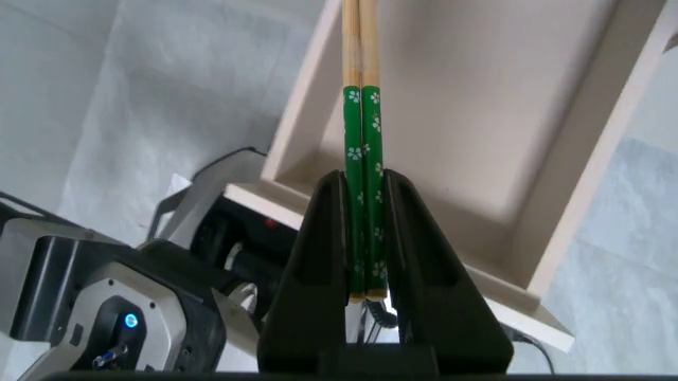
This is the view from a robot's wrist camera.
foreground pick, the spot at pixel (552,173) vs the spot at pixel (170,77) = spot at pixel (552,173)
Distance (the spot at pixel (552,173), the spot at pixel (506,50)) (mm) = 195
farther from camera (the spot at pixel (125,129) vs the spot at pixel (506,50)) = spot at pixel (125,129)
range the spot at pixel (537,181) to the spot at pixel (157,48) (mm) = 1098
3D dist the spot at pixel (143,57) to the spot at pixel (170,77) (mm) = 117
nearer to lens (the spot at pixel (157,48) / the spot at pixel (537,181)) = spot at pixel (537,181)
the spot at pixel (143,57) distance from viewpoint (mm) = 1069
